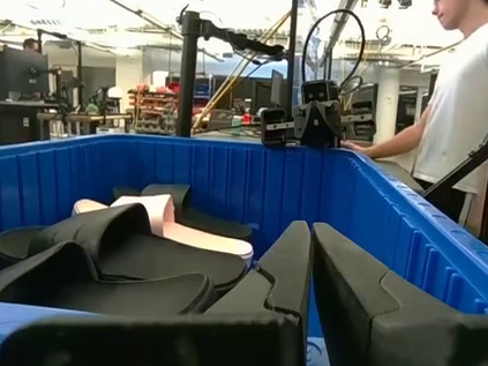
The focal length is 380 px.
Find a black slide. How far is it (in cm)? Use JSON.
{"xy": [118, 259], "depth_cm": 40.4}
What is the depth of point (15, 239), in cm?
41.5
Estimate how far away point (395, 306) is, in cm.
6.0
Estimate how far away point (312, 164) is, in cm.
61.9
